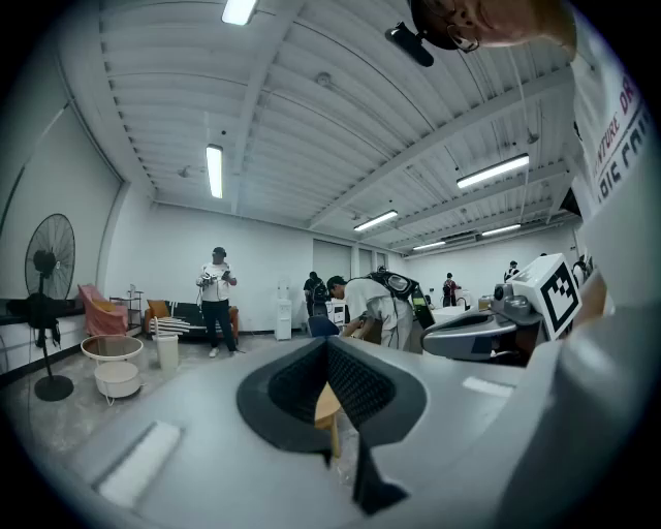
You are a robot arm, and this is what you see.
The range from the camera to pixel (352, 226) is 4.7 m.
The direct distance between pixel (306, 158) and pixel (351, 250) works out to 3.8 m.
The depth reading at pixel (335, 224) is 4.5 m.
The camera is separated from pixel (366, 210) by 3.7 m.
